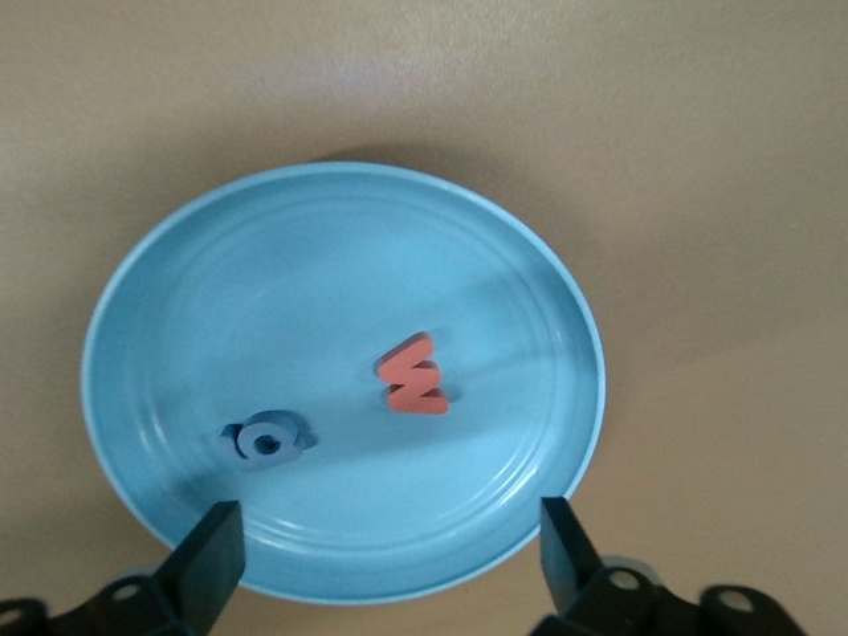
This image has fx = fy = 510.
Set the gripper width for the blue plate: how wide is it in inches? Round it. 8 inches
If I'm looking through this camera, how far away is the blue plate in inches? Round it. 8 inches
